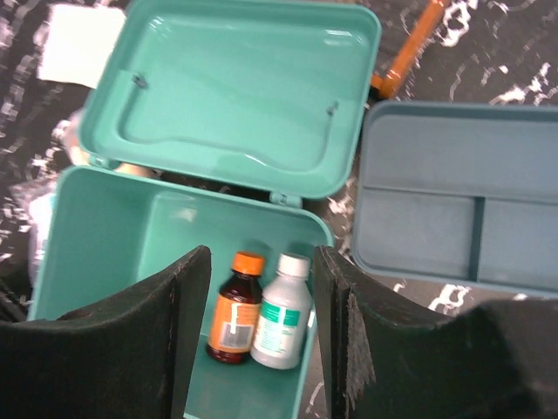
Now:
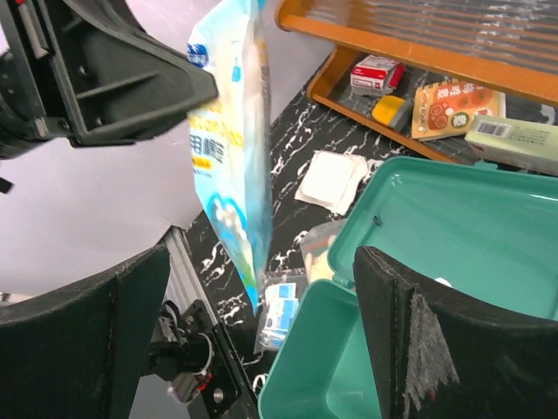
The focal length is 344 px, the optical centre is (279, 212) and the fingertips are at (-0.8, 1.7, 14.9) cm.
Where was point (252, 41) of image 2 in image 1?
out of view
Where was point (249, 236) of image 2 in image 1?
out of view
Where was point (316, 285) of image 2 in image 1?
[71, 174]
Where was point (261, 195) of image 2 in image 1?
out of view
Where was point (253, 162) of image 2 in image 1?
out of view
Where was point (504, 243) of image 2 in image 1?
[278, 100]
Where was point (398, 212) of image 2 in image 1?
[164, 67]
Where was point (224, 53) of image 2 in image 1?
out of view
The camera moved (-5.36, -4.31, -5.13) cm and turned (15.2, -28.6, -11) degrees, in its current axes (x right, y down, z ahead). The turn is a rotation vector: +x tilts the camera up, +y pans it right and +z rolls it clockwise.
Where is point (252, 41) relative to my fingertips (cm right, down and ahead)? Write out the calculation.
Match in image 1: out of view, so can't triangulate
Depth ≈ 13.9 cm
Right of the camera = (x - centre x) · depth / focal length = (252 - 279) · 13.9 / 344 = -1.1 cm
Down from the camera = (y - centre y) · depth / focal length = (41 - 212) · 13.9 / 344 = -6.9 cm
Offset = (right, down, depth) - fingertips = (-1.1, -6.9, 13.9) - (-0.8, 1.7, 14.9) = (-0.3, -8.6, -1.0) cm
Would closing now pinch that exact spot? no
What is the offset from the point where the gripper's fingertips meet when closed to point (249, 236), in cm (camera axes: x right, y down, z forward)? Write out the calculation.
Match in image 1: out of view, so can't triangulate
Depth ≈ 16.9 cm
Right of the camera = (x - centre x) · depth / focal length = (249 - 279) · 16.9 / 344 = -1.5 cm
Down from the camera = (y - centre y) · depth / focal length = (236 - 212) · 16.9 / 344 = 1.2 cm
Offset = (right, down, depth) - fingertips = (-1.5, 1.2, 16.9) - (-0.8, 1.7, 14.9) = (-0.7, -0.5, 2.0) cm
Would closing now pinch that exact spot? no
